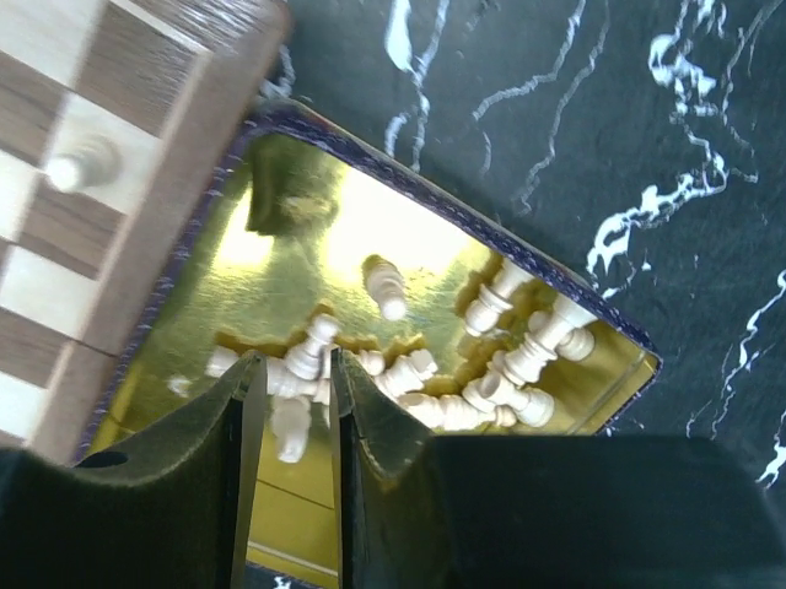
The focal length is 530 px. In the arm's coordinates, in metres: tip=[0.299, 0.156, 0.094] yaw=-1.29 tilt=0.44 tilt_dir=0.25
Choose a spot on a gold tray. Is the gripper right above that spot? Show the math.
Gold tray: at (305, 215)
Where the gripper would land: (297, 263)
Gap right in the picture ≈ 0.003 m
Gap up in the picture ≈ 0.021 m
Picture right, in the arm's axes = (cos(yaw), sin(yaw)) = (cos(-1.29), sin(-1.29)) = (0.277, -0.961)
Picture up, in the arm's axes = (-sin(yaw), cos(yaw)) = (0.961, 0.277)
Move = gap right × picture right + gap up × picture up = 0.003 × (0.277, -0.961) + 0.021 × (0.961, 0.277) = (0.021, 0.003) m
Target = tip + move = (0.299, 0.156) + (0.021, 0.003) = (0.320, 0.159) m
Distance to move = √(0.021² + 0.003²) = 0.021 m
Lined up (within 0.02 m)? 0.021 ≥ 0.02, so no
